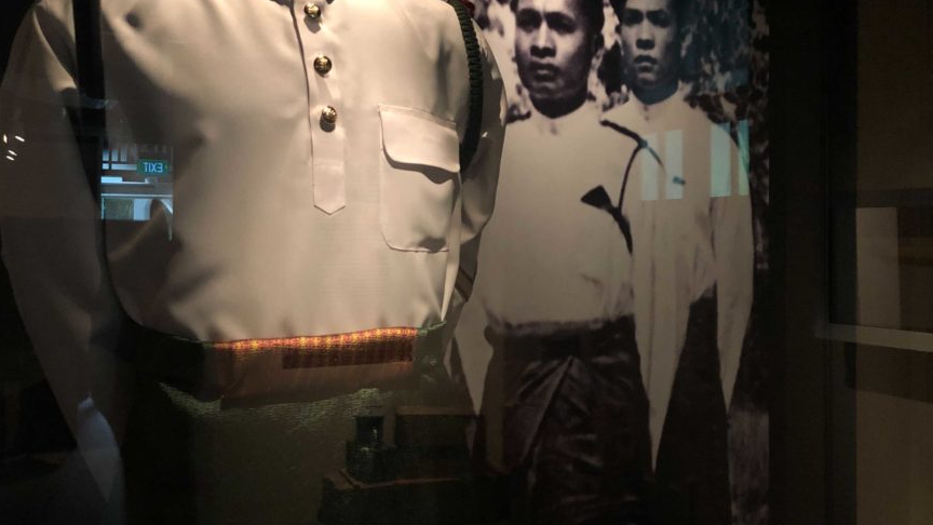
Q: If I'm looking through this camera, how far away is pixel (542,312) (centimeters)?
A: About 174.3 centimeters
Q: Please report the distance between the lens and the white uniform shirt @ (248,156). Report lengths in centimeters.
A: About 134.7 centimeters
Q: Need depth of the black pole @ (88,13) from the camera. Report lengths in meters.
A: About 1.330 meters
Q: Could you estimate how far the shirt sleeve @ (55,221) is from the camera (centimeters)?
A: About 135.5 centimeters
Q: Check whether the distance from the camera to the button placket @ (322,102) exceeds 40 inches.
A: Yes
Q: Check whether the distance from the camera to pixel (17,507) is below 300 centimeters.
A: Yes
